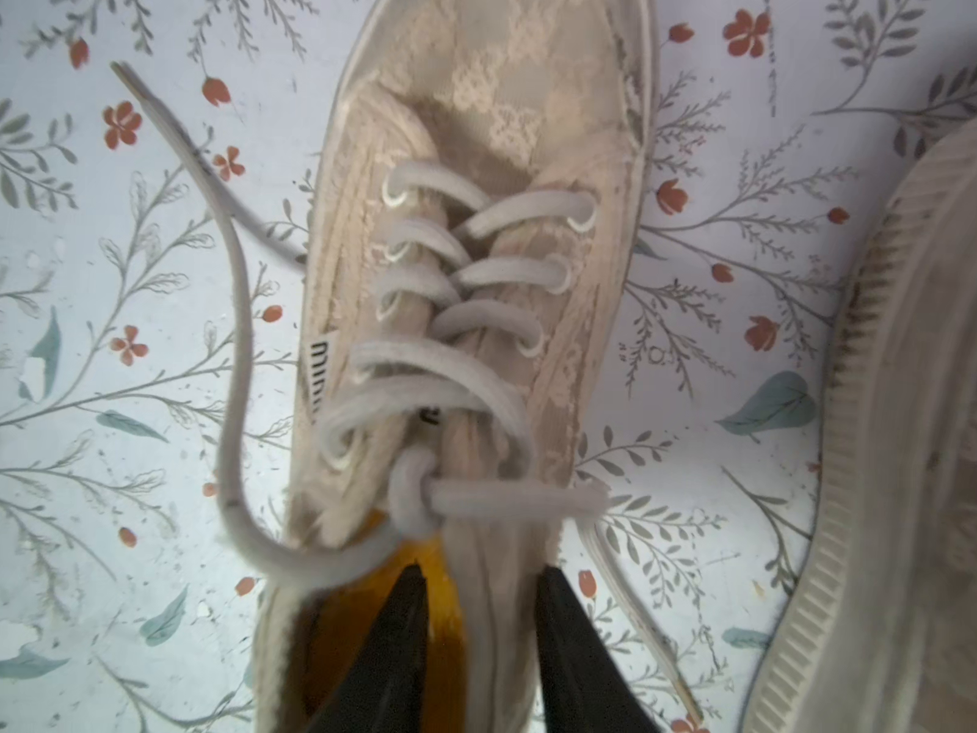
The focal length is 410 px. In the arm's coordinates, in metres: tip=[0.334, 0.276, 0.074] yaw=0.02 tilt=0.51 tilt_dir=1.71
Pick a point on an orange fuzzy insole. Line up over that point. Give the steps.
Orange fuzzy insole: pixel (325, 650)
Spot straight below the gripper: (484, 592)
Gap right in the image: about -0.034 m
Gap up in the image: about -0.008 m
Image right, in the arm's axes = (cos(yaw), sin(yaw)) = (cos(0.02), sin(0.02)) = (1.000, 0.020)
Image up, in the arm's axes = (-sin(yaw), cos(yaw)) = (-0.020, 1.000)
Move = gap right * image right + gap up * image up = -0.034 * (1.000, 0.020) + (-0.008) * (-0.020, 1.000) = (-0.034, -0.009) m
New position = tip + move = (0.334, 0.276) + (-0.034, -0.009) = (0.300, 0.267) m
Length of the move = sqrt((-0.034)^2 + (-0.009)^2) = 0.035 m
Lined up before moving (within 0.02 m)? 0.035 >= 0.02, so no
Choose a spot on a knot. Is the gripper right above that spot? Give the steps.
Knot: pixel (407, 479)
Spot straight below the gripper: (484, 592)
Gap right in the image: about -0.012 m
Gap up in the image: about 0.029 m
Image right, in the arm's axes = (cos(yaw), sin(yaw)) = (cos(0.02), sin(0.02)) = (1.000, 0.020)
Image up, in the arm's axes = (-sin(yaw), cos(yaw)) = (-0.020, 1.000)
Move = gap right * image right + gap up * image up = -0.012 * (1.000, 0.020) + 0.029 * (-0.020, 1.000) = (-0.013, 0.029) m
New position = tip + move = (0.334, 0.276) + (-0.013, 0.029) = (0.321, 0.305) m
Length of the move = sqrt((-0.013)^2 + 0.029^2) = 0.032 m
Lined up (within 0.02 m)? 0.032 >= 0.02, so no
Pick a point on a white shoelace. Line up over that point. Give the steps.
White shoelace: pixel (456, 383)
Spot straight below the gripper: (484, 592)
Gap right in the image: about -0.005 m
Gap up in the image: about 0.045 m
Image right, in the arm's axes = (cos(yaw), sin(yaw)) = (cos(0.02), sin(0.02)) = (1.000, 0.020)
Image up, in the arm's axes = (-sin(yaw), cos(yaw)) = (-0.020, 1.000)
Move = gap right * image right + gap up * image up = -0.005 * (1.000, 0.020) + 0.045 * (-0.020, 1.000) = (-0.006, 0.045) m
New position = tip + move = (0.334, 0.276) + (-0.006, 0.045) = (0.328, 0.321) m
Length of the move = sqrt((-0.006)^2 + 0.045^2) = 0.045 m
Lined up before moving (within 0.02 m)? 0.045 >= 0.02, so no
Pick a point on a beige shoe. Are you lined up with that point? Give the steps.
Beige shoe: pixel (924, 637)
Spot straight below the gripper: (484, 592)
Gap right in the image: about 0.110 m
Gap up in the image: about -0.013 m
Image right, in the arm's axes = (cos(yaw), sin(yaw)) = (cos(0.02), sin(0.02)) = (1.000, 0.020)
Image up, in the arm's axes = (-sin(yaw), cos(yaw)) = (-0.020, 1.000)
Move = gap right * image right + gap up * image up = 0.110 * (1.000, 0.020) + (-0.013) * (-0.020, 1.000) = (0.110, -0.011) m
New position = tip + move = (0.334, 0.276) + (0.110, -0.011) = (0.444, 0.265) m
Length of the move = sqrt(0.110^2 + (-0.011)^2) = 0.111 m
Lined up (within 0.02 m)? 0.111 >= 0.02, so no
